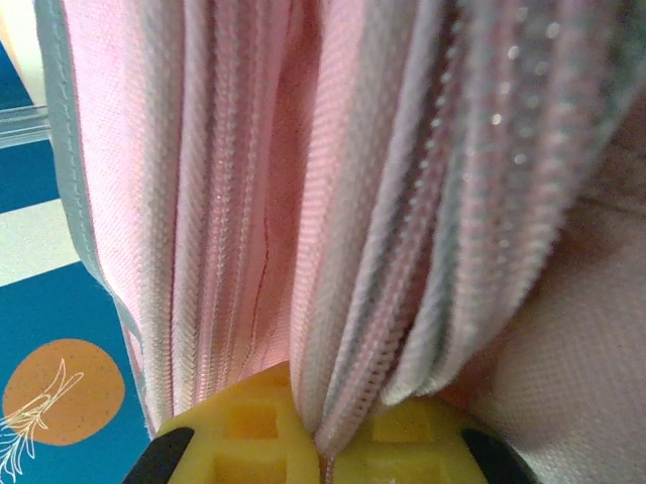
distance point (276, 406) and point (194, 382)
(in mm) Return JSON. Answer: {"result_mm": 21}
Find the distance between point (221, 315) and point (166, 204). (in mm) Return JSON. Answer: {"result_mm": 23}
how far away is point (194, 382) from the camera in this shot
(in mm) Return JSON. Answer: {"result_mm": 81}
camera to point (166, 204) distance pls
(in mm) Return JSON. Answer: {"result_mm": 67}
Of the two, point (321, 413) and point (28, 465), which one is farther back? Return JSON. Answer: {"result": "point (28, 465)"}
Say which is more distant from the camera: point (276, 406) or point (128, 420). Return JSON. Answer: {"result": "point (128, 420)"}
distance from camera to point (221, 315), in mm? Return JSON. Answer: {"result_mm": 76}
